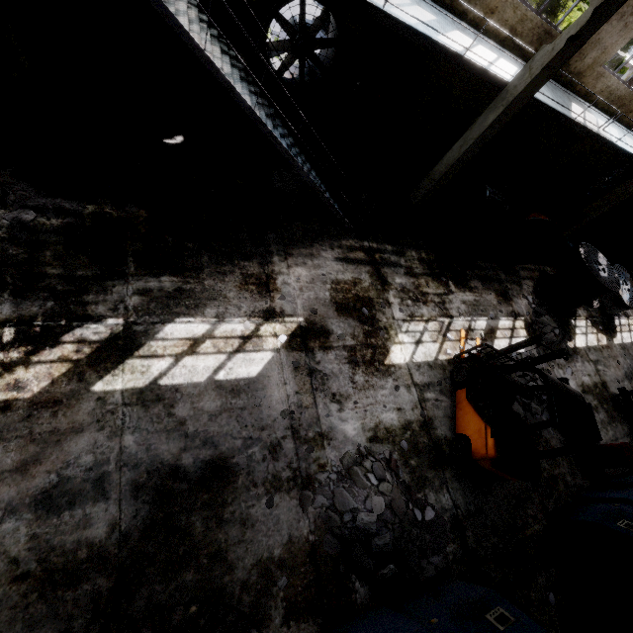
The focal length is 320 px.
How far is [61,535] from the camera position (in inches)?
159

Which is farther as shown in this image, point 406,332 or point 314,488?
point 406,332

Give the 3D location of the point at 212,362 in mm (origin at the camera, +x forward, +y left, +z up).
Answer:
(5809, 1915, -844)

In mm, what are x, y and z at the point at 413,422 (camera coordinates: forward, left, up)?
(7141, -2198, -2399)

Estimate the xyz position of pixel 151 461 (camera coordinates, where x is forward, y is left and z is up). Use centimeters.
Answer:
(478, 249, -219)

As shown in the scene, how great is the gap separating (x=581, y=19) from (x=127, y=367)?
11084 millimetres

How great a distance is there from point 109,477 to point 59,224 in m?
4.48

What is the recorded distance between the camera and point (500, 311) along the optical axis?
10609 mm

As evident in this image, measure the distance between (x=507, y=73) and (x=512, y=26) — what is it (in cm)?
292

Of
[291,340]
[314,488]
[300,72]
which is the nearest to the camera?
[314,488]

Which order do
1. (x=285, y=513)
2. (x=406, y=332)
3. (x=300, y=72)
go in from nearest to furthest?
(x=285, y=513) → (x=406, y=332) → (x=300, y=72)

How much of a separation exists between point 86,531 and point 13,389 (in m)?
2.21

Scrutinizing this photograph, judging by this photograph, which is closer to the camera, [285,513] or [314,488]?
[285,513]

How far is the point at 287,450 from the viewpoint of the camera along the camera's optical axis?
18.7ft

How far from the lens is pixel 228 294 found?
657 centimetres

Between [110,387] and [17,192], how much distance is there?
3.88m

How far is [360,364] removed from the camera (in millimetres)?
7215

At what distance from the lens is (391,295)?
8.67m

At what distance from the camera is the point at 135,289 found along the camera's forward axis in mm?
5793

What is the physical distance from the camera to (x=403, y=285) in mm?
9047

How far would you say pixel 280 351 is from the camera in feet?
21.3

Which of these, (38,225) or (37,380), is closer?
(37,380)

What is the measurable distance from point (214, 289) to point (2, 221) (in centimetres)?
356
